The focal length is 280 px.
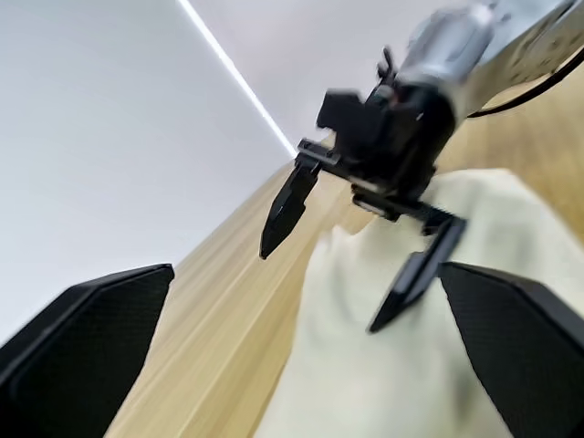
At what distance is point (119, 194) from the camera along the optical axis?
2.203ft

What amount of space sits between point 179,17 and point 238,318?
1.017 m

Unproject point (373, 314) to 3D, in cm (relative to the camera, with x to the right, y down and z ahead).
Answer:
(5.6, 5.6, 19.7)

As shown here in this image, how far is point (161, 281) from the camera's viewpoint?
91mm

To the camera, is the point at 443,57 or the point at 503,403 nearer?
the point at 503,403

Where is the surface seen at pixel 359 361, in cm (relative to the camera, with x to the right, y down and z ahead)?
(4.2, 8.1, 17.8)

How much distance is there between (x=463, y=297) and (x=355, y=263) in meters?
0.173

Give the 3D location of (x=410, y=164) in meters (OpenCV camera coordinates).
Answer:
(0.078, -0.048, 0.187)

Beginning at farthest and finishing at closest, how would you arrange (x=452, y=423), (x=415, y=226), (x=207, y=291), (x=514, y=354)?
(x=207, y=291)
(x=415, y=226)
(x=452, y=423)
(x=514, y=354)

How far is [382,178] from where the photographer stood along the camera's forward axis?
19.2 centimetres

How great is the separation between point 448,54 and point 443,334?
166 millimetres

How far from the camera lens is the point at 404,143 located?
179 mm

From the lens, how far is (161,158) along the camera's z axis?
0.755 m

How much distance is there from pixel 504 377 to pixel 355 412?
11.2cm

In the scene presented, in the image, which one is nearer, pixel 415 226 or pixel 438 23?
pixel 438 23

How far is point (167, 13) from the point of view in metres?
0.856

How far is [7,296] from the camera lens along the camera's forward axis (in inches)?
20.14

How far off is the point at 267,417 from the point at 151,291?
0.501 ft

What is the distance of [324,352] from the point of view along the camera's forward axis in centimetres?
20.1

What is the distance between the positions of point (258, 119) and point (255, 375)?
3.218 ft

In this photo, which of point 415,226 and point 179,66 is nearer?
point 415,226

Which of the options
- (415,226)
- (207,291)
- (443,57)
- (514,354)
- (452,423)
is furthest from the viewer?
(207,291)

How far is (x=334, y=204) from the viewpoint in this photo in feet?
1.340
